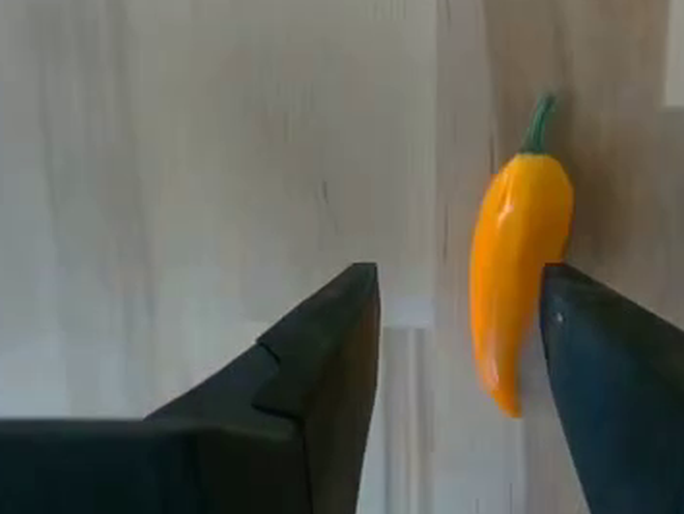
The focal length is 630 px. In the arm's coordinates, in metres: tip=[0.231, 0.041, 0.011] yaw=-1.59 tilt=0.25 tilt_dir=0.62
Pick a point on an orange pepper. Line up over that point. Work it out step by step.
Orange pepper: pixel (518, 277)
Spot straight below the gripper: (471, 275)
Offset right in the picture ≈ 0.009 m
Offset up in the picture ≈ 0.000 m
Picture right, in the arm's axes = (cos(yaw), sin(yaw)) = (cos(-1.59), sin(-1.59)) = (-0.019, -1.000)
Picture up, in the arm's axes = (-sin(yaw), cos(yaw)) = (1.000, -0.019)
Move = offset right × picture right + offset up × picture up = 0.009 × (-0.019, -1.000) + 0.000 × (1.000, -0.019) = (0.000, -0.009) m
New position = tip + move = (0.231, 0.041) + (0.000, -0.009) = (0.231, 0.032) m
Distance to move = √(0.000² + (-0.009)²) = 0.009 m
Lined up before the move (within 0.02 m)? 0.009 < 0.02, so yes
